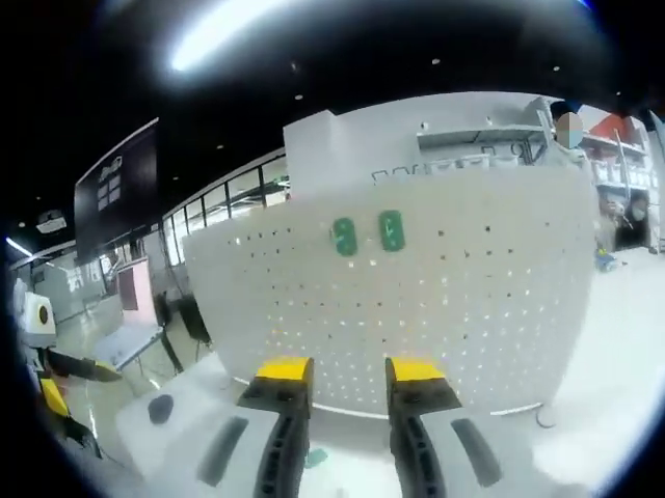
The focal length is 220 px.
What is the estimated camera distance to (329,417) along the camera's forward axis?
0.322 m

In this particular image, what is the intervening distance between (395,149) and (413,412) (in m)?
2.879

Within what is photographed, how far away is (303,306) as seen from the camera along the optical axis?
11.71 inches

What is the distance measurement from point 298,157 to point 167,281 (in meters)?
3.903

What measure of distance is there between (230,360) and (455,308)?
48.9 centimetres

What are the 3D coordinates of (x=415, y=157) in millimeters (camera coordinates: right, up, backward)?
(850, 1212, -2448)

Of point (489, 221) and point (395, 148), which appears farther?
point (395, 148)

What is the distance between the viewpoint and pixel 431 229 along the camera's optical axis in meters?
0.218

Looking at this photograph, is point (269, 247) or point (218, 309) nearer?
point (269, 247)

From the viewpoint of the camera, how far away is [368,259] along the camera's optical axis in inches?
9.81

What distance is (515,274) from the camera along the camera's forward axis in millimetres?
192

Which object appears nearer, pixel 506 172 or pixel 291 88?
pixel 506 172

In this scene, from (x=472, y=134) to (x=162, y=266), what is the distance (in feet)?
21.284

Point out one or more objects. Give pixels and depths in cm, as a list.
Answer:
- board [468,301]: 21.8 cm

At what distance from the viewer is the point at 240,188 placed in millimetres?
4132

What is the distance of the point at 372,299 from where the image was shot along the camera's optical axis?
0.848ft

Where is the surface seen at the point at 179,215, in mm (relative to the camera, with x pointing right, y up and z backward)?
(-4878, 1152, -4979)

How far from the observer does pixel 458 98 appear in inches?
79.42
